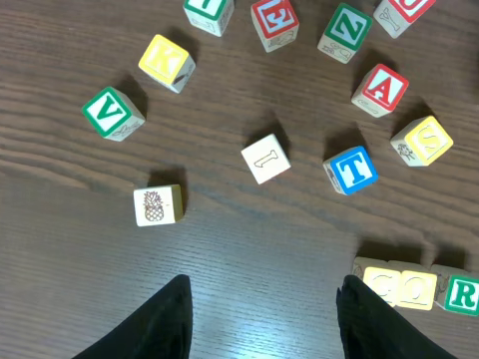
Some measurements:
With the blue-lettered cube located at (350, 169) and the yellow-faced cube located at (166, 63) compared, the object at the greater distance from the fingertips is the yellow-faced cube.
Since the yellow-faced cube located at (166, 63) won't move, the red-lettered cube located at (381, 90) must go to the left in the image to meet it.
Vertical direction of the blue-lettered cube located at (350, 169) from the red-lettered cube located at (381, 90) in the frame: down
